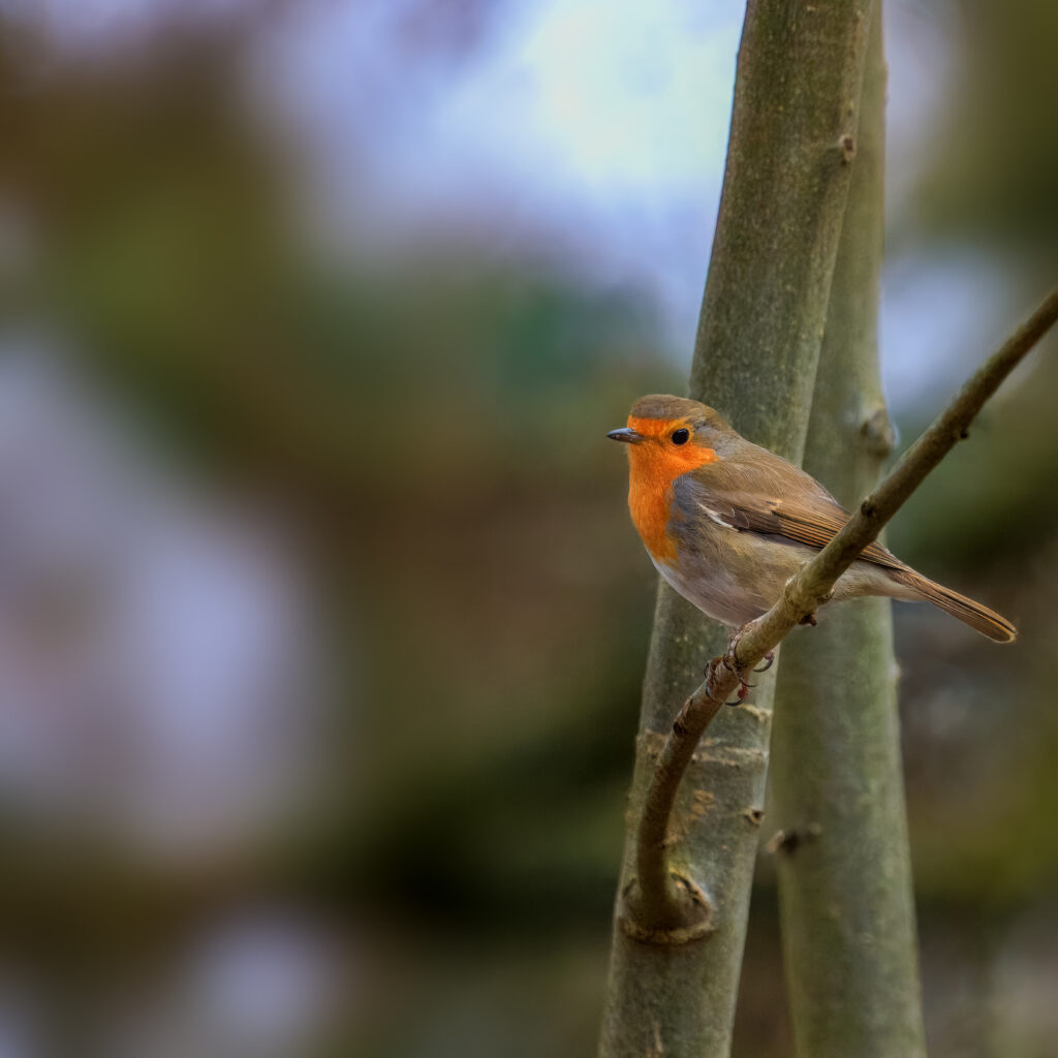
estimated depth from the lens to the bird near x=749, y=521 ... 479 mm
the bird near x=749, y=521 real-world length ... 136 mm
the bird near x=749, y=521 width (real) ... 52 mm
